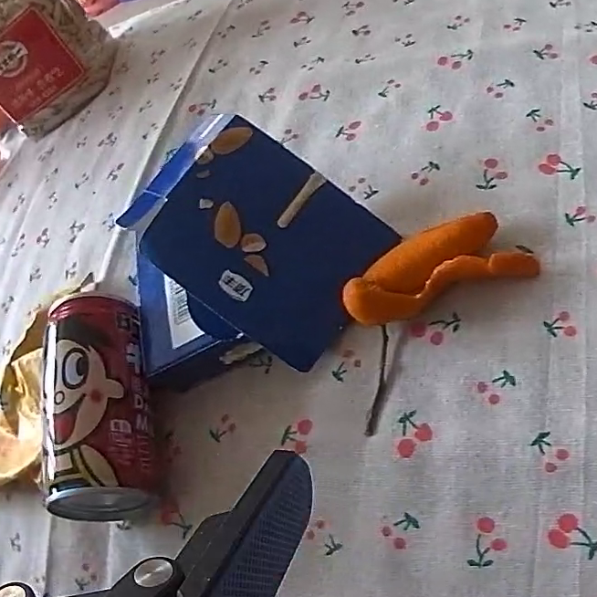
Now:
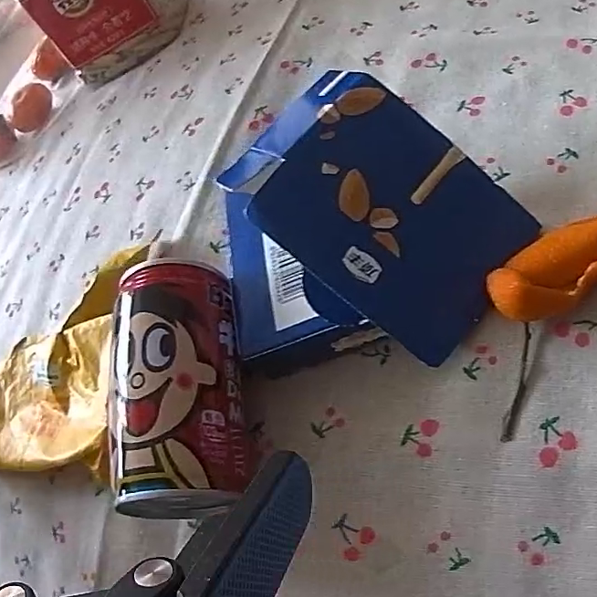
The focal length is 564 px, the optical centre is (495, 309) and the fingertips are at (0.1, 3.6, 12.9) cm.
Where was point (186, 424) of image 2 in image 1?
[97, 432]
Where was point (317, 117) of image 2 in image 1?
[194, 158]
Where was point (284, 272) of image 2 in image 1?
[178, 298]
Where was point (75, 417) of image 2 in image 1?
[23, 438]
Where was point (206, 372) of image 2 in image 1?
[115, 388]
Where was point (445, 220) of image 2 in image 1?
[308, 239]
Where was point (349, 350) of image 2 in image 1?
[237, 363]
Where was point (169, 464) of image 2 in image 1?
[84, 466]
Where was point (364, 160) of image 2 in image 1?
[235, 192]
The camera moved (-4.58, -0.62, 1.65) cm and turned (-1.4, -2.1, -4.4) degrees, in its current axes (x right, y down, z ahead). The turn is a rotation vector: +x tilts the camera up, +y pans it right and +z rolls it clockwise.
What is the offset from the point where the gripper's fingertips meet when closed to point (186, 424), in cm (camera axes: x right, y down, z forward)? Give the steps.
Match in image 1: (97, 432)
Lens distortion: too large to triangulate
Estimated depth ≈ 15.7 cm
Right of the camera ≈ -9.8 cm
Down from the camera ≈ 3.7 cm
From the fingertips = (right, down, depth) − fingertips = (-9.8, 3.7, 15.7) − (0.1, 3.6, 12.9) = (-9.9, 0.1, 2.8) cm
Would the fingertips close on that exact spot? no
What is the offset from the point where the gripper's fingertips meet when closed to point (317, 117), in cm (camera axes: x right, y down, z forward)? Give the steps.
Match in image 1: (194, 158)
Lens distortion: too large to triangulate
Estimated depth ≈ 18.5 cm
Right of the camera ≈ -6.3 cm
Down from the camera ≈ -6.8 cm
From the fingertips = (right, down, depth) − fingertips = (-6.3, -6.8, 18.5) − (0.1, 3.6, 12.9) = (-6.4, -10.4, 5.6) cm
Would the fingertips close on that exact spot? no
